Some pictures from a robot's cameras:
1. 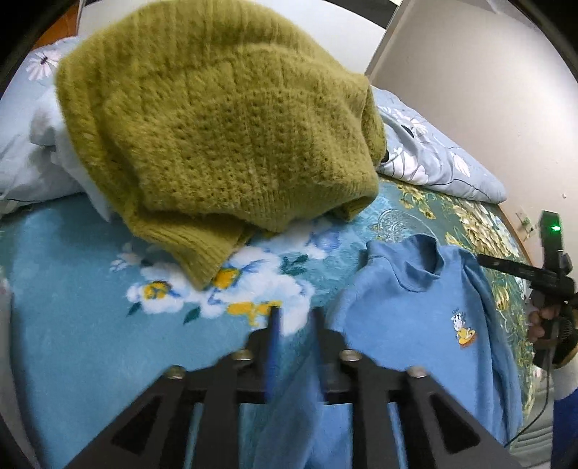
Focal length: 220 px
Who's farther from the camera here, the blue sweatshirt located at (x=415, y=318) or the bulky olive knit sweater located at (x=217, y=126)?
The blue sweatshirt
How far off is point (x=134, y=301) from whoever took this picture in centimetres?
15.1 cm
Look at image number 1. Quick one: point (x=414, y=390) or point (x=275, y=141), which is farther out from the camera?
Point (x=275, y=141)
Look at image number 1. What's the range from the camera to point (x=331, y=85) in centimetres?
15.3 cm
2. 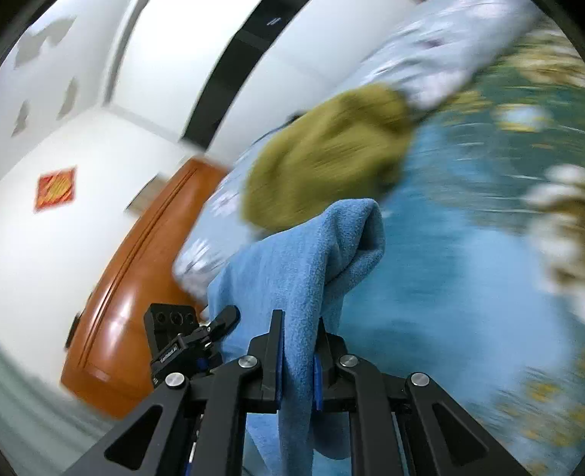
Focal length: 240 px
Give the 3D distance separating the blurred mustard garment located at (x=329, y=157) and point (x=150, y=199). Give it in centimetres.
142.5 cm
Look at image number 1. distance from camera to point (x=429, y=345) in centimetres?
19.9 cm
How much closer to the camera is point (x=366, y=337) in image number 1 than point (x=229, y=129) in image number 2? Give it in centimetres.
151.0 cm
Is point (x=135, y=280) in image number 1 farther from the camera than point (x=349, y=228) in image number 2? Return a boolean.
True
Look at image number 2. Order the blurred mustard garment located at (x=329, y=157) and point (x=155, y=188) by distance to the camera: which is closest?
The blurred mustard garment located at (x=329, y=157)
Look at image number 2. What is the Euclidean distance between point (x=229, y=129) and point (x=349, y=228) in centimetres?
189.7 cm
